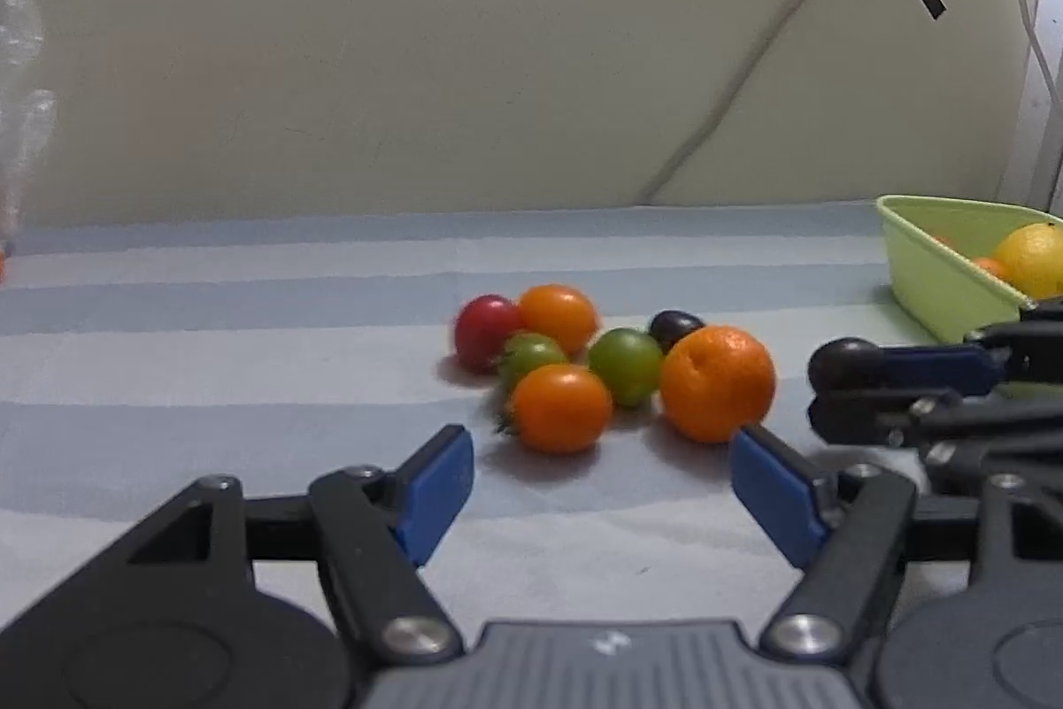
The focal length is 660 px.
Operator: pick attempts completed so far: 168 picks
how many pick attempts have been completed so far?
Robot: 168 picks have been completed so far.
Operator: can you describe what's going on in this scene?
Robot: a gripper with blue pads is open in front of a small cluster of round produce in red, orange, green and dark purple, sitting on a striped cloth. another dark gripper reaches in from the right, near a light green container with more fruit in it. behind it all is a plain pale wall or panel with a dark line running diagonally.
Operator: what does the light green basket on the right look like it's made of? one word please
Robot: plastic
Operator: gripper aperture needed for the mandarin located at (717, 381), in inches?
Robot: 1.6 inches
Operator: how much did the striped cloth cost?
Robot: i can't tell the cloth's price from a photo.
